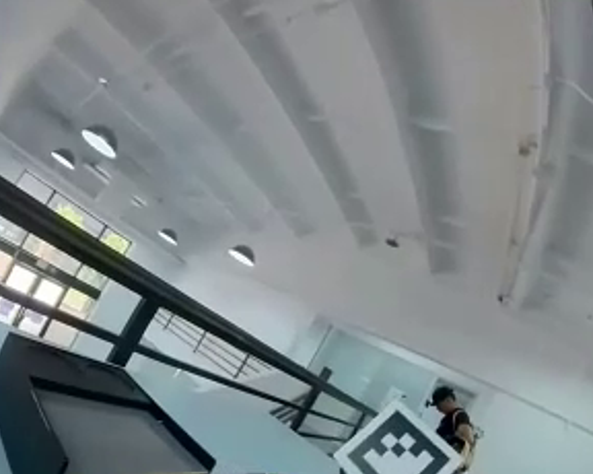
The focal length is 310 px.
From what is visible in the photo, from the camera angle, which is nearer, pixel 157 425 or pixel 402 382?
pixel 157 425

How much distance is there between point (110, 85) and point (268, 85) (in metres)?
2.696

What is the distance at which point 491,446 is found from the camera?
3.417 metres

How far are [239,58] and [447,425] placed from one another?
4.434 meters

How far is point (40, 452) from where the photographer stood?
0.534ft

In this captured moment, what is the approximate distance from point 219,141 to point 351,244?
2934 mm

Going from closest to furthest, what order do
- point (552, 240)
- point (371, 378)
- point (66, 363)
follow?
point (66, 363) → point (552, 240) → point (371, 378)

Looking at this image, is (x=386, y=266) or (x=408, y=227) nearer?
(x=408, y=227)

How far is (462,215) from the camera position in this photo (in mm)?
3841

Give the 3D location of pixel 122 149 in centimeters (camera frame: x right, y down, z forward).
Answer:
(-330.8, -186.1, 571.8)

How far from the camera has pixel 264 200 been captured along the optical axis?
5.901 metres

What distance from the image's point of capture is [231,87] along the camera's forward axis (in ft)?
13.316

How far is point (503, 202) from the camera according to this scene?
10.679 ft

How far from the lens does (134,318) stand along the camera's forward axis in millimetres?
872

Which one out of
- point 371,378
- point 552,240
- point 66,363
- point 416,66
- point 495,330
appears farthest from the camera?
point 371,378

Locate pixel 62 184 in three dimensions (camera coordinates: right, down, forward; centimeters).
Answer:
(-456.8, -130.9, 543.6)

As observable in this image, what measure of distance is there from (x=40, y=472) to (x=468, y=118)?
11.401 feet

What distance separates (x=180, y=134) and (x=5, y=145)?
3.337 metres

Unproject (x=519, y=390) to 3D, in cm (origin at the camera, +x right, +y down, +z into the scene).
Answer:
(328.7, 196.9, 361.1)

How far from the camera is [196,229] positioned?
7.205m

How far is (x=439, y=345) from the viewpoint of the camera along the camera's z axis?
4.413m

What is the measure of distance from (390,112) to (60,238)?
3144mm

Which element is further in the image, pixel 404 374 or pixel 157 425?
pixel 404 374
